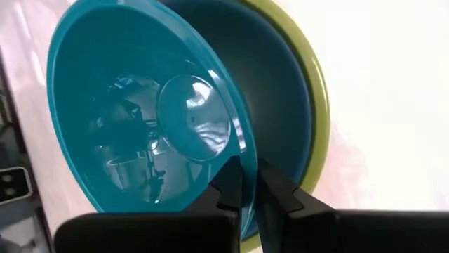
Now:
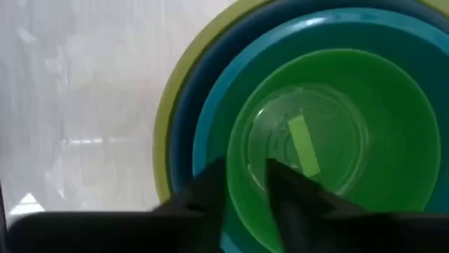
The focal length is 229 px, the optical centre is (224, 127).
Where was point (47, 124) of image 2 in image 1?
[56, 162]
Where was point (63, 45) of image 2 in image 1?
hidden
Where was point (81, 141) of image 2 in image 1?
hidden
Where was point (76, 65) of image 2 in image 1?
hidden
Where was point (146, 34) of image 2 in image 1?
hidden
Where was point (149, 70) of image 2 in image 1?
hidden
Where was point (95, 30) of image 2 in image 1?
hidden
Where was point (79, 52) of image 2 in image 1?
hidden
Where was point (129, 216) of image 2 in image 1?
on the gripper
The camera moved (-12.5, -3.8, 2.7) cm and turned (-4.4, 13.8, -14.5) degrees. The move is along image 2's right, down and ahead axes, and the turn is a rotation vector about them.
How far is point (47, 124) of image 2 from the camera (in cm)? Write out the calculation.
In image 1: (56, 162)
Lens distortion: small
Corrected for the turn = (56, 162) rotated by (4.4, -13.8, 14.5) degrees = (-51, 89)
Shift in x = -51 - 47 = -98 px
Pixels from centre = -51 - 224 = -275 px
Depth = (focal length * move right - pixels from centre * move ahead) / shift = (229 * (-12.5) - (-275) * 2.7) / (-98) = (-2862.5 - (-742.5)) / (-98) = -2120 / (-98) = 21.6 cm
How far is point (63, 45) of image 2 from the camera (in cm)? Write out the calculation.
In image 1: hidden, so can't triangulate
Depth by eye: about 21.1 cm
